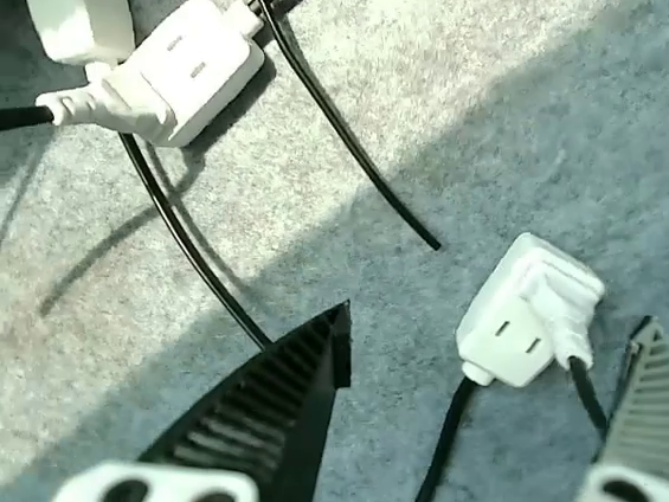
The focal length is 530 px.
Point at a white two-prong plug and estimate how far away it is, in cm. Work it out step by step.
Position in the image: (529, 315)
Endpoints: (503, 381), (575, 259)
Size in pixels = √((575 - 503)² + (381 - 259)²) = 142 px
Actual size ≈ 5.1 cm
Distance from the camera = focal length · actual size / size in pixels = 530 · 5.1 / 142 = 19.0 cm
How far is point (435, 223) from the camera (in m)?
0.20
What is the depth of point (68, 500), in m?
0.07
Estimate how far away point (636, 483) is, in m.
0.07
